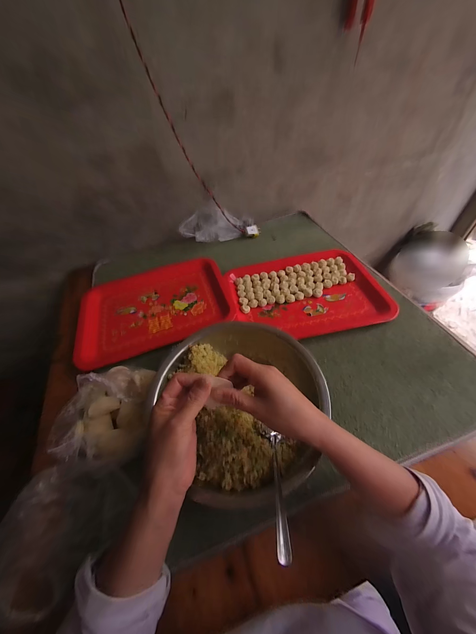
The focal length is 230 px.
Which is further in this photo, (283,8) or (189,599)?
(283,8)

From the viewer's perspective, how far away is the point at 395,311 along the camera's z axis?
508 mm

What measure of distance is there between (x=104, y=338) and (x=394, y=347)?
64.6cm

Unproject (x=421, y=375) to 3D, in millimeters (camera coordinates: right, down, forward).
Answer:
(342, 109, 428)

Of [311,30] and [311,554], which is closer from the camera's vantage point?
[311,554]

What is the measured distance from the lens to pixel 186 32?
479 mm

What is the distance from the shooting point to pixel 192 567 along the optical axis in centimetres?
30.8

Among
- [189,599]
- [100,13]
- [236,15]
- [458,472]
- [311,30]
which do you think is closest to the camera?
[189,599]

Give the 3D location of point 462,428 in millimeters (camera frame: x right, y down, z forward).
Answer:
(366, 181, 373)

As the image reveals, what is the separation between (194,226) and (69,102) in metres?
0.376

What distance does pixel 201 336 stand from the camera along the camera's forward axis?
0.449m

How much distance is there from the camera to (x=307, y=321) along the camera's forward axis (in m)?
0.533

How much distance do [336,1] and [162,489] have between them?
38.92 inches

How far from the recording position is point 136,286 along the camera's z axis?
65.9 centimetres

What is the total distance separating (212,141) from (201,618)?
0.923 m

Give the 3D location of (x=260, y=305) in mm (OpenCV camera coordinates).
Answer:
(56, -29, 571)

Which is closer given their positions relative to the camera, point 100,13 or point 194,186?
point 100,13

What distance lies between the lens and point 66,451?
352mm

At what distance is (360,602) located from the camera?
1.090 ft

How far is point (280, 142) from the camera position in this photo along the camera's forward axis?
69.2cm

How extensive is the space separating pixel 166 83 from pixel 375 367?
772 mm

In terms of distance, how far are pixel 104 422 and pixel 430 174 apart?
1.402 m

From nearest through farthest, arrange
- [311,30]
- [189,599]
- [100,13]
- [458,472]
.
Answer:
[189,599]
[458,472]
[100,13]
[311,30]
